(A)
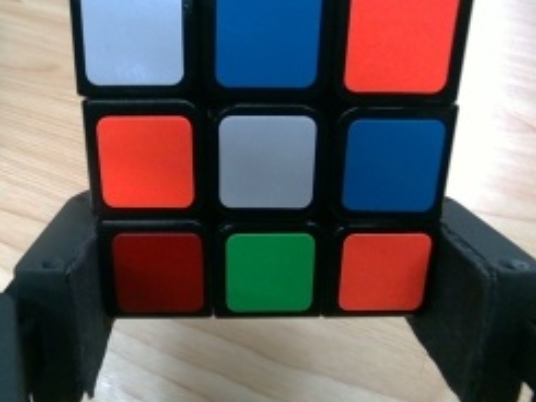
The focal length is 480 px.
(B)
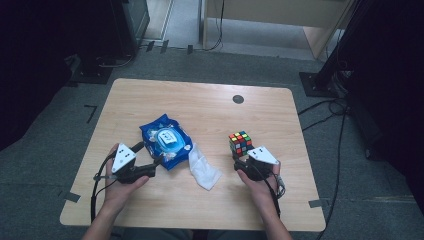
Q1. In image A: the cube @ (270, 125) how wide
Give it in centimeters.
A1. 1.5 centimetres

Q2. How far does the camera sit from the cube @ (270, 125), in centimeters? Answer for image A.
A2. 7.4 centimetres

